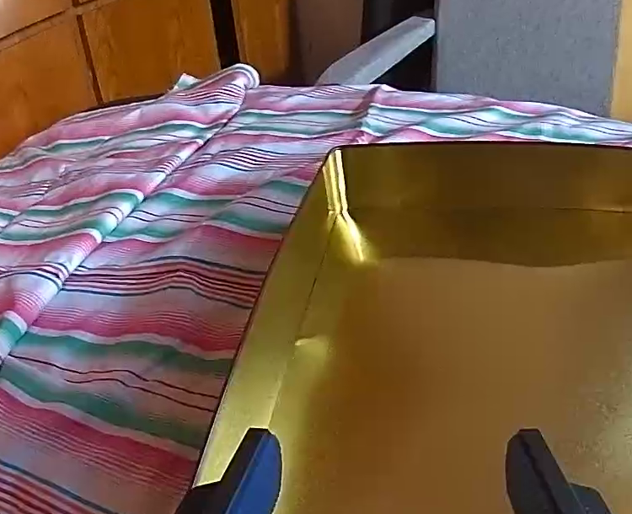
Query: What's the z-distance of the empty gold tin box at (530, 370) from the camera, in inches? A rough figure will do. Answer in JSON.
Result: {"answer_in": 9}
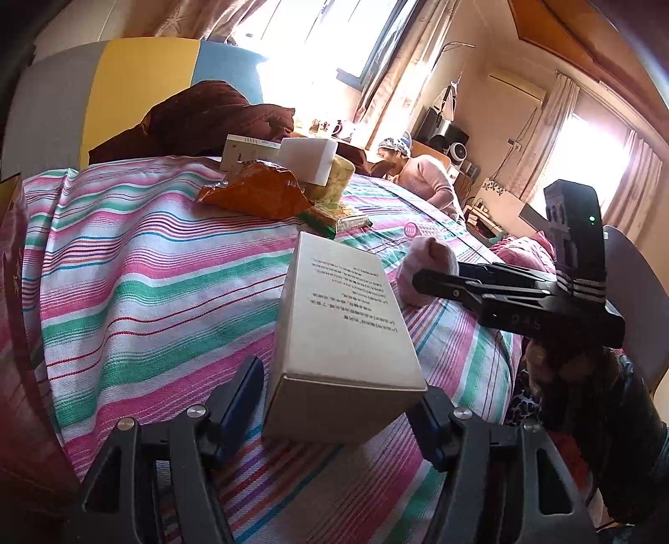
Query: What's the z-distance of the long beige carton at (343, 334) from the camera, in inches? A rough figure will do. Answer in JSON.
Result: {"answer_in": 4}
